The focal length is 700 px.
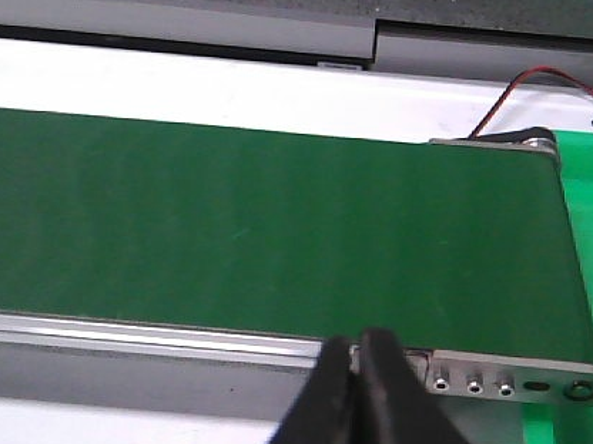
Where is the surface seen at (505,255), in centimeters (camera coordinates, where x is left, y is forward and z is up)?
(-10.1, 33.0, -1.6)

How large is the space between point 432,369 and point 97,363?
156mm

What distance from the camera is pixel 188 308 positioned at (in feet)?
1.04

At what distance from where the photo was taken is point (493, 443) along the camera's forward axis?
1.081ft

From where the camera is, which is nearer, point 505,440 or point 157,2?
point 505,440

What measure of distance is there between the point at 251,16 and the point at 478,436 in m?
0.34

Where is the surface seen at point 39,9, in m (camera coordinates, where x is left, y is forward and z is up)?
(0.195, 0.553, 0.163)

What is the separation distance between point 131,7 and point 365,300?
33.5cm

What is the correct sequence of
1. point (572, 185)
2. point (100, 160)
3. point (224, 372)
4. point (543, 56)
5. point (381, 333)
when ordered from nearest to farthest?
point (381, 333) < point (224, 372) < point (100, 160) < point (572, 185) < point (543, 56)

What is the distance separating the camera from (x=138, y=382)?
0.35 metres

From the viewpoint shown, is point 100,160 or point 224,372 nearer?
point 224,372

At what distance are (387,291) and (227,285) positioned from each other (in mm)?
73

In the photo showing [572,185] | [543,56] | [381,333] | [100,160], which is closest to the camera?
[381,333]

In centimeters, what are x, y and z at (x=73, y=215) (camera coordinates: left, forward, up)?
(10.8, 35.6, 0.3)

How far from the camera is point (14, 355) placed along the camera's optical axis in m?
0.35

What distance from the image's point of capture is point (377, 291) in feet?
1.05

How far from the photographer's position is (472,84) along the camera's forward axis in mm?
524

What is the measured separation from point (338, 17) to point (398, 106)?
79 mm

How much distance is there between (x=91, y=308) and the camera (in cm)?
31.8

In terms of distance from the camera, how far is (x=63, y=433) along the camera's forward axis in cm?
34.9

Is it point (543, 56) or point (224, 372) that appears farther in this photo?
point (543, 56)

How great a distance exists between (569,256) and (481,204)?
5.2 centimetres

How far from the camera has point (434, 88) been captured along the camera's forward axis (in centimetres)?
52.0
